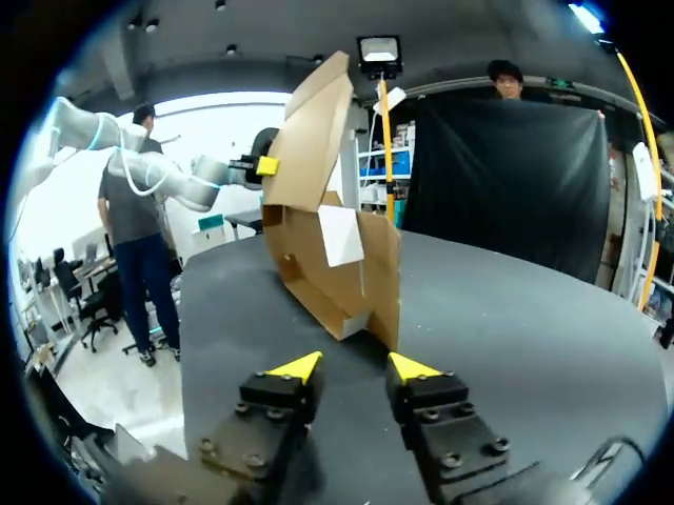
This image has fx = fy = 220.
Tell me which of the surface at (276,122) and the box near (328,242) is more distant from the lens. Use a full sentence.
Of the surface at (276,122) and the box near (328,242), the camera is farther from the surface at (276,122).
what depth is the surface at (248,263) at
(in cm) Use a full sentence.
From the viewpoint of this photo, the surface at (248,263) is 51.1 centimetres away.
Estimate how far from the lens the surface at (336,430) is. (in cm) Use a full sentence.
Along the camera's viewing axis, the surface at (336,430) is 13.7 centimetres out.
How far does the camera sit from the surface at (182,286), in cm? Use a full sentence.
The depth of the surface at (182,286) is 39.4 centimetres.
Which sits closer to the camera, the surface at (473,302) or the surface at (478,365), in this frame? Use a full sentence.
Checking the surface at (473,302) against the surface at (478,365), the one with less depth is the surface at (478,365).
